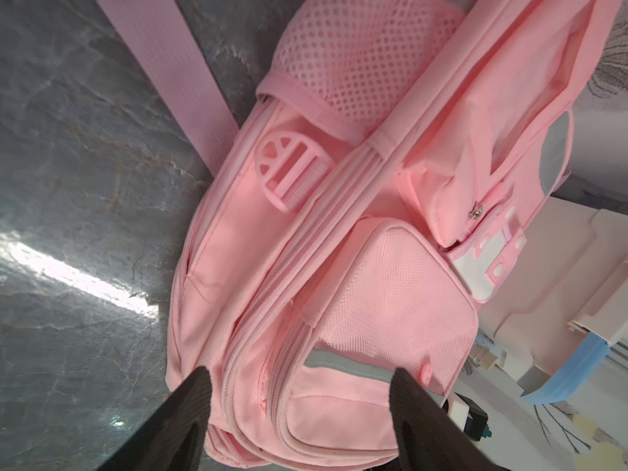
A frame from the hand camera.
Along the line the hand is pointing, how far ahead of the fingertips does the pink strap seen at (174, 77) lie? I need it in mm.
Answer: 74 mm
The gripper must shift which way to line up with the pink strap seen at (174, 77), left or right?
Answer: left
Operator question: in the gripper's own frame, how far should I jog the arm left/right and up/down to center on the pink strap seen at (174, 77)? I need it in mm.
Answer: left by 54 mm, then up by 93 mm
